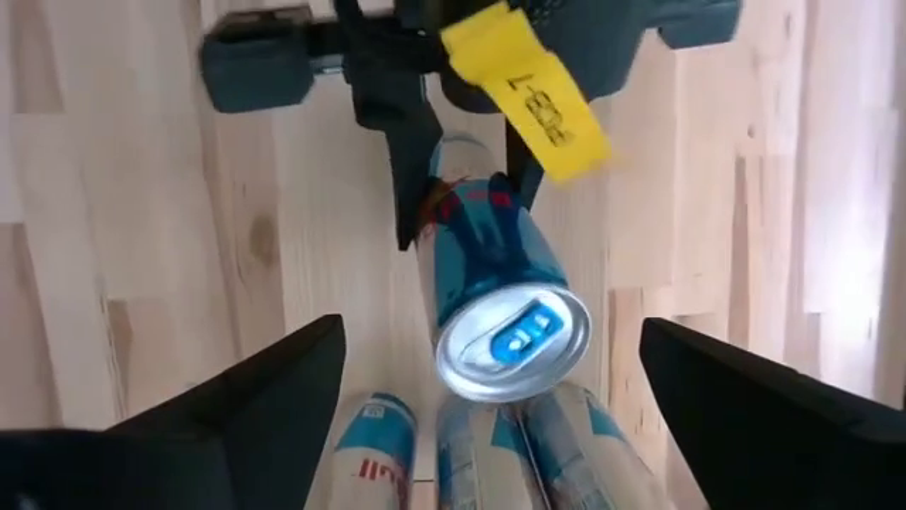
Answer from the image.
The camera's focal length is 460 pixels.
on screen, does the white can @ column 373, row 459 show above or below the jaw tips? Below
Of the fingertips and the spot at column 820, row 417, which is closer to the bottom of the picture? The spot at column 820, row 417
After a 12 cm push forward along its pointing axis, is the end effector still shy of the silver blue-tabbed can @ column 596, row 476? No
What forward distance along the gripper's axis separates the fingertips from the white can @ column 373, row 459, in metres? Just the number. 0.074
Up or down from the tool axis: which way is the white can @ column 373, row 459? down
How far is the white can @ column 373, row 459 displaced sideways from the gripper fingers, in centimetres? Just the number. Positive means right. -5.3
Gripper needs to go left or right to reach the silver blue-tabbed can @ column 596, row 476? right
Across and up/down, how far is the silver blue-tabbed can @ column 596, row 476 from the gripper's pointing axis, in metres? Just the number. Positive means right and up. [0.050, -0.108]
